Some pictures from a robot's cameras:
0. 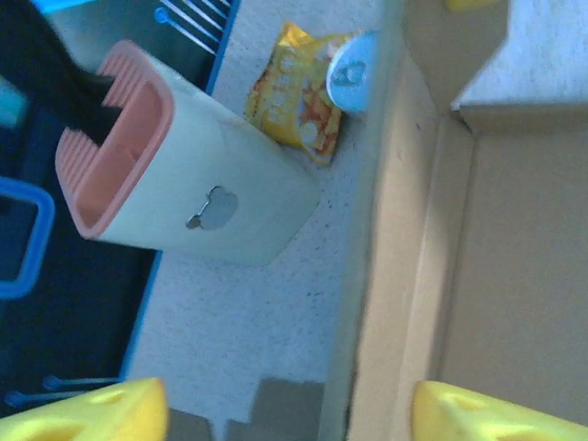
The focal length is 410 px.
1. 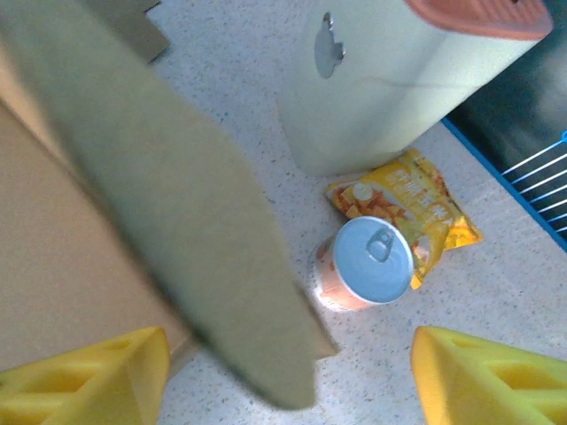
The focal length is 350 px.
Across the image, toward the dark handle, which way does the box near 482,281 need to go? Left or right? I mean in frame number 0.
Left
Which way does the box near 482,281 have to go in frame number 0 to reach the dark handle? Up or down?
Up
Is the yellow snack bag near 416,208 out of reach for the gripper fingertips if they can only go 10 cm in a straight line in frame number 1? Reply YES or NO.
YES
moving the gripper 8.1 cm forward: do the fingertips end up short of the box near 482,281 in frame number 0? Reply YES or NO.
YES
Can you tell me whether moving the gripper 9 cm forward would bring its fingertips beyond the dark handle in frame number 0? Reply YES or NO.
NO
